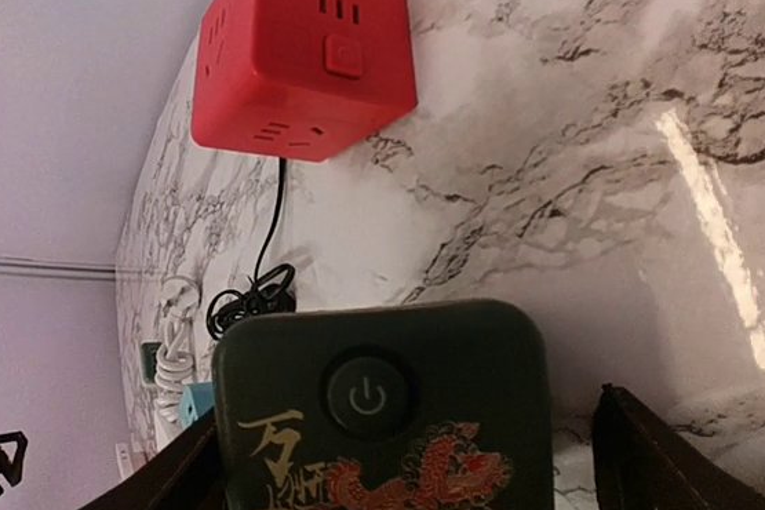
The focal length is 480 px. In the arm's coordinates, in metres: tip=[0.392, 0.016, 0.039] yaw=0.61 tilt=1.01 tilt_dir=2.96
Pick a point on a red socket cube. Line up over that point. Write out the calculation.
Red socket cube: pixel (305, 62)
Spot straight below the gripper: (420, 428)
Offset right in the image: about -0.036 m
Offset up in the image: about 0.093 m
Image right, in the arm's axes = (cos(yaw), sin(yaw)) = (cos(0.61), sin(0.61)) = (0.820, 0.573)
Image up, in the arm's axes = (-sin(yaw), cos(yaw)) = (-0.573, 0.820)
Move = offset right * image right + offset up * image up = -0.036 * (0.820, 0.573) + 0.093 * (-0.573, 0.820) = (-0.083, 0.056) m
Goal = tip + move = (0.392, 0.016) + (-0.083, 0.056) = (0.309, 0.072) m
Distance to move = sqrt((-0.083)^2 + 0.056^2) = 0.100 m
Lined up to begin with (within 0.02 m)? 0.100 >= 0.02, so no
